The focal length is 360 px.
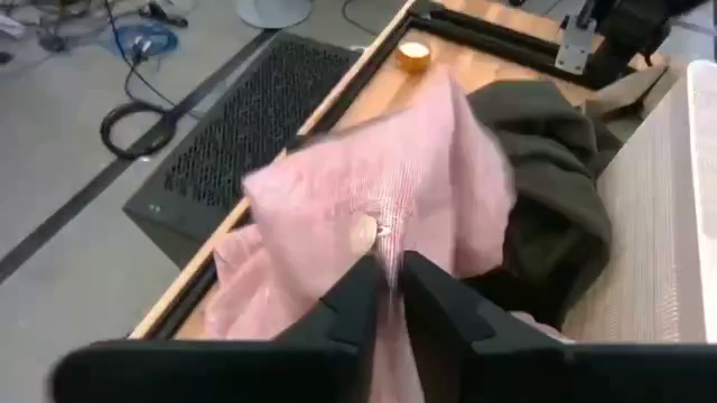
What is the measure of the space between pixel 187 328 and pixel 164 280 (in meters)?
0.90

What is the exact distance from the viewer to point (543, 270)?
37.7cm

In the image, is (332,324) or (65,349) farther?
(65,349)

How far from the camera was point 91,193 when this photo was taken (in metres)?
1.35

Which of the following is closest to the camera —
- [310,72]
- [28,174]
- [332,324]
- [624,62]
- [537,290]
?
[332,324]

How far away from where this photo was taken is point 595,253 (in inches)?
14.22

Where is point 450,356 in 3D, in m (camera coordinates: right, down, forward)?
(0.018, 0.030, 0.071)

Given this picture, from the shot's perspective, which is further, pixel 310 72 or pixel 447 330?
pixel 310 72

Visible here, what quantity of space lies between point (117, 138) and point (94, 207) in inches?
13.44

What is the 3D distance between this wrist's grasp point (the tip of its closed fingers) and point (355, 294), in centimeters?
3.8

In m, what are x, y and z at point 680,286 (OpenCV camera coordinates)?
(0.233, 0.059, 0.262)

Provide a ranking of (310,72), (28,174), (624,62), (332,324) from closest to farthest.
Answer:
(332,324) < (624,62) < (310,72) < (28,174)

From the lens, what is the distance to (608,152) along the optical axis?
0.50 metres

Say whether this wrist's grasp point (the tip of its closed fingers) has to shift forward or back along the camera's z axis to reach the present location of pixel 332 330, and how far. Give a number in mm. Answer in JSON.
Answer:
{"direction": "back", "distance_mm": 50}

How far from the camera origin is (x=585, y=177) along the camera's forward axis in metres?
0.40

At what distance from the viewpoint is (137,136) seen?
4.938ft

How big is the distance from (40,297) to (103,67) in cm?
114.6

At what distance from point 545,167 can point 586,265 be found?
11.2cm

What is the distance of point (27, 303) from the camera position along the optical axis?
1.12 meters

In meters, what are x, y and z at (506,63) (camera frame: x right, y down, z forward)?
(0.282, -0.276, 0.699)

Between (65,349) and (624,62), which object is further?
(65,349)

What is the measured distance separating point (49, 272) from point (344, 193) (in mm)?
1471

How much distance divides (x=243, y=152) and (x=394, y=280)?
686 millimetres

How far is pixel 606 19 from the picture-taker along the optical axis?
0.57 metres

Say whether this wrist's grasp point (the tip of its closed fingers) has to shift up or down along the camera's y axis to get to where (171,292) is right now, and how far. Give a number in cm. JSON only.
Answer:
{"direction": "down", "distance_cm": 8.2}

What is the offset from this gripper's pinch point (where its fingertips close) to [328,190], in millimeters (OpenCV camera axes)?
(-23, -25, 31)

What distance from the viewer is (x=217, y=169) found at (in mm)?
709
